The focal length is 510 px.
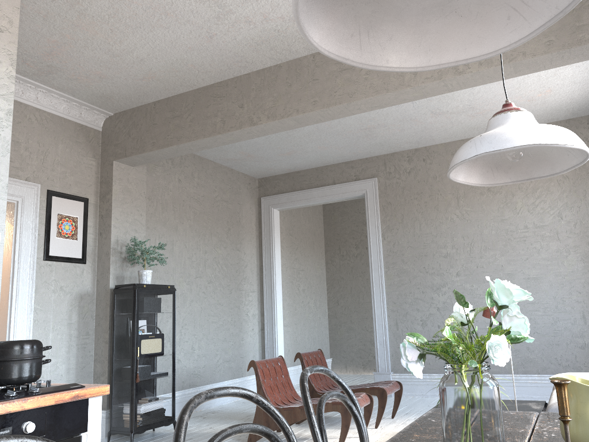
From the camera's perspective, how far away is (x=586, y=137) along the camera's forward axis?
20.0 ft

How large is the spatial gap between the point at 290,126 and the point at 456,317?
11.8 feet

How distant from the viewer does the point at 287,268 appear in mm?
8690

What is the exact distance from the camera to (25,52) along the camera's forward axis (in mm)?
4170

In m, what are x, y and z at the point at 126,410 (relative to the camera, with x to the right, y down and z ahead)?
(-1.75, 1.74, 4.68)

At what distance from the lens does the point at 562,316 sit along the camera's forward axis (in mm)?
5937

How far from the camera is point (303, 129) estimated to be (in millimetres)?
6149

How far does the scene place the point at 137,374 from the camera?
15.4 feet

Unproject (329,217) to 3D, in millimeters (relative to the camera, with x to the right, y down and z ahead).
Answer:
(266, -63, 10144)

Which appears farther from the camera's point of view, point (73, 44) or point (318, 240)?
point (318, 240)

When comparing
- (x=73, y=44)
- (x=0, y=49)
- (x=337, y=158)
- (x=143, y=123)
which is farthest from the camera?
(x=337, y=158)

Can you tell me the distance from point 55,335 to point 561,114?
19.6ft

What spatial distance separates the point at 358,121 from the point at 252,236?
2.79 m

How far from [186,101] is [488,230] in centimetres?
397

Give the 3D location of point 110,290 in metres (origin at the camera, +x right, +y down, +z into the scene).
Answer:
(-2.06, 0.70, 5.10)

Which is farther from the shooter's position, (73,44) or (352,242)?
(352,242)

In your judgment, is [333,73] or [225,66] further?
[225,66]

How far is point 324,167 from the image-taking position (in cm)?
767

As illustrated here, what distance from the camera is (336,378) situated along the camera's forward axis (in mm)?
1705

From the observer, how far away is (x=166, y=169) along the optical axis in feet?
20.8

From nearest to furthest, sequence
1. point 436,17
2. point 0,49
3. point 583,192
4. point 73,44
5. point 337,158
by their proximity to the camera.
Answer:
1. point 436,17
2. point 0,49
3. point 73,44
4. point 583,192
5. point 337,158

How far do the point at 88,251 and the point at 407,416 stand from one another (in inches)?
146

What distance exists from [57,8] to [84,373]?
130 inches
